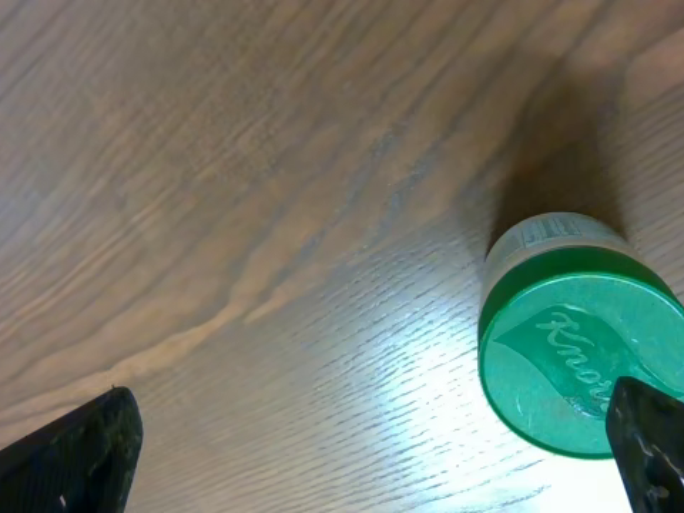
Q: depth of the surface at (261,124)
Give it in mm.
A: 238 millimeters
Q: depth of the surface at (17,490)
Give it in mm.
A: 68 millimeters
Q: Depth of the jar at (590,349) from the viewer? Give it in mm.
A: 136 millimeters
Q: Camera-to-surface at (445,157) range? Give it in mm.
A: 213 millimeters
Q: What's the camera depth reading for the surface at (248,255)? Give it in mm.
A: 264 millimeters
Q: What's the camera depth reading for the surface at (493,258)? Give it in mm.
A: 190 millimeters
